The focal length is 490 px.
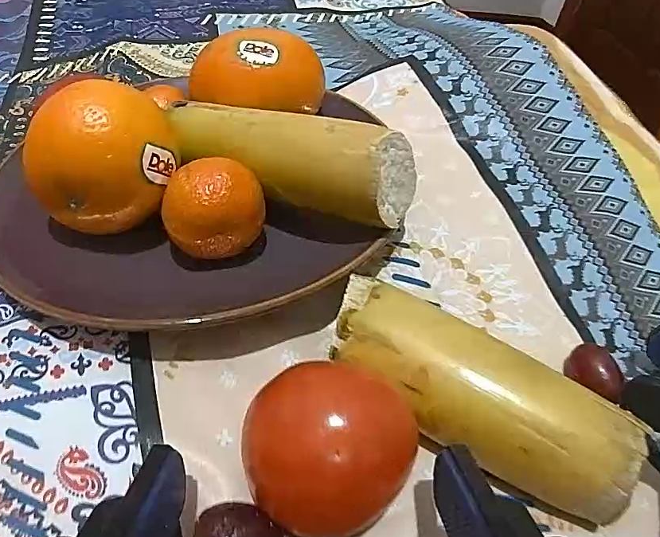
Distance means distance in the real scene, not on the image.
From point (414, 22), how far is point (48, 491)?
1.238 feet

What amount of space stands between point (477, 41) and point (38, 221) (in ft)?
0.865

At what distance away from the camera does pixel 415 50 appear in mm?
281

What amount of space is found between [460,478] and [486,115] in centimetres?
20.8

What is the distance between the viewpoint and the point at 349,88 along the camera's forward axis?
272mm

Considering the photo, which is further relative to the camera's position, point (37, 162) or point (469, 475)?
point (37, 162)

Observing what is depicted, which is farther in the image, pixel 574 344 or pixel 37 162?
pixel 574 344

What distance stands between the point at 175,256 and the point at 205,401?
63 millimetres

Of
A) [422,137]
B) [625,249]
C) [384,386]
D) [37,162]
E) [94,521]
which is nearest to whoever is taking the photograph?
[94,521]

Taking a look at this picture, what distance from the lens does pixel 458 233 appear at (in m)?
0.210

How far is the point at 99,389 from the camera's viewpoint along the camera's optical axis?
141 millimetres

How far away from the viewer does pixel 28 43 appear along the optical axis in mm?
295

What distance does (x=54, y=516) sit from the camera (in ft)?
0.363

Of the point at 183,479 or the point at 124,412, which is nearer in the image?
the point at 183,479

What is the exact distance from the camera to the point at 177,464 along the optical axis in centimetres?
10.5

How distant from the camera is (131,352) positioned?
0.153m

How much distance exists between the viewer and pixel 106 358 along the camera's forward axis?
0.149 metres

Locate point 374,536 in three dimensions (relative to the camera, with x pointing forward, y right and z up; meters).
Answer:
(0.123, 0.013, -0.075)

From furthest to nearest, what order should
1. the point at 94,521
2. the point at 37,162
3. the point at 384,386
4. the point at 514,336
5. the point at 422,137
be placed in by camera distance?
the point at 422,137, the point at 514,336, the point at 37,162, the point at 384,386, the point at 94,521

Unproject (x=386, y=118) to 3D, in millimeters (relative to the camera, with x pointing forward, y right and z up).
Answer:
(255, 31, 81)

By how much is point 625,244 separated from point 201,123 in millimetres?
201

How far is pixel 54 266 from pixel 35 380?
0.153 feet

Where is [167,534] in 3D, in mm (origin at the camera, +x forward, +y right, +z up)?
(92, -36, -58)
